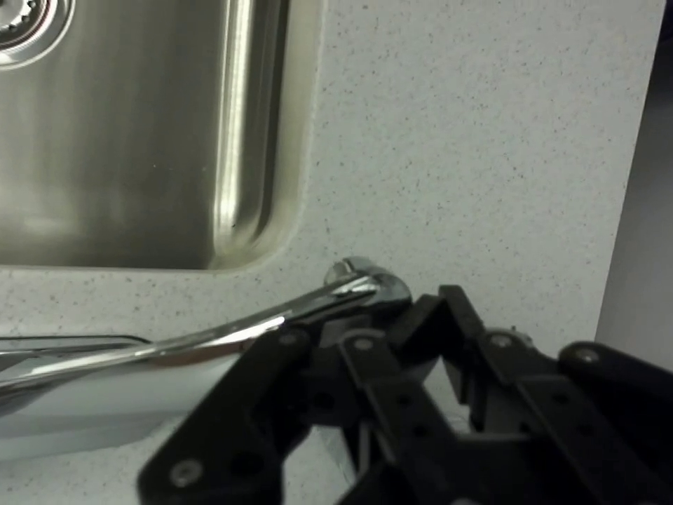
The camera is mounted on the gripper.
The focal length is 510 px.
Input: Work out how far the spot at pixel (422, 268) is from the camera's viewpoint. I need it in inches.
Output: 13.0 in.
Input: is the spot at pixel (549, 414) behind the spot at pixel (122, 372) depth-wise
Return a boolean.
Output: False
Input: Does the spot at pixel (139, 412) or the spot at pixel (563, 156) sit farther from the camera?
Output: That would be the spot at pixel (563, 156).
